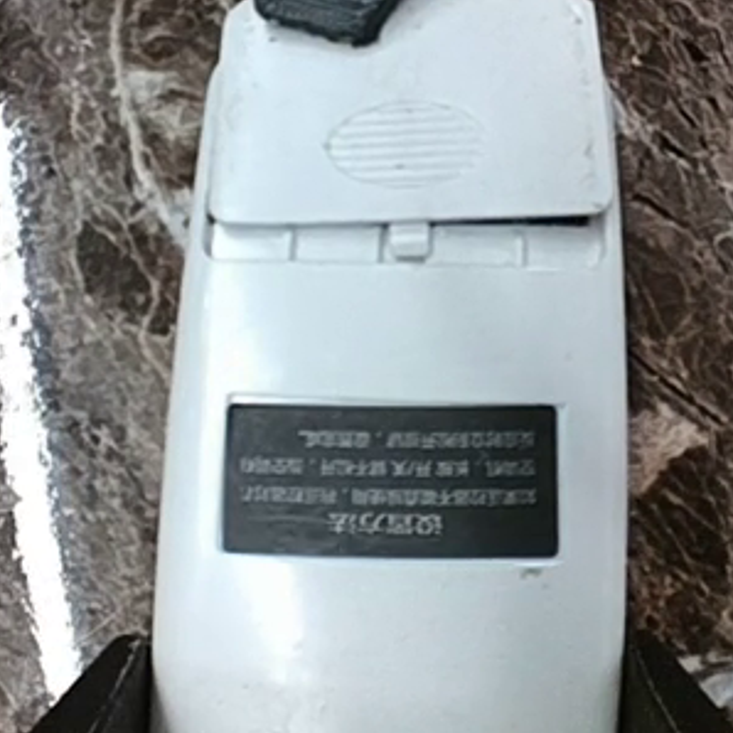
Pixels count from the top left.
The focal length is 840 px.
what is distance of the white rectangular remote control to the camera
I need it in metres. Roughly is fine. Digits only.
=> 0.09
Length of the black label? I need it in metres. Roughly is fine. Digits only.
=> 0.04
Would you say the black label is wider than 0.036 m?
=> nope
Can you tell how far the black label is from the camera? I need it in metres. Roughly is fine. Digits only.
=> 0.09
